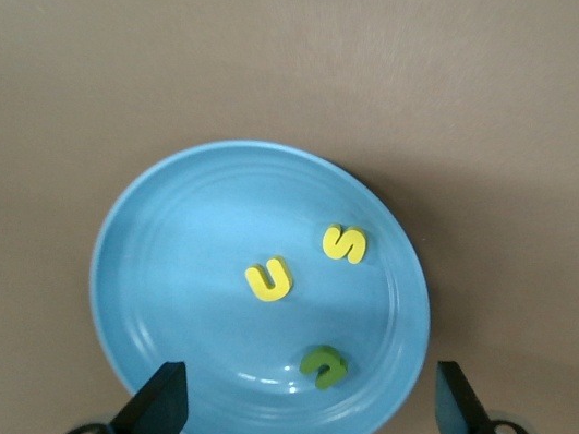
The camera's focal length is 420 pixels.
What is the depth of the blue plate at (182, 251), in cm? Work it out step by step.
Physical size ≈ 19.5 cm
Edge pixels: (129, 186), (392, 415)
Apparent size = sqrt((392 - 129)^2 + (415 - 186)^2) = 349 px
Distance = focal length * physical size / apparent size = 420 * 19.5 / 349 = 23.5 cm
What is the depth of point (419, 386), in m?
0.264
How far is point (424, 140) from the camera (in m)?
0.229
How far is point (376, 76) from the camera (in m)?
0.224
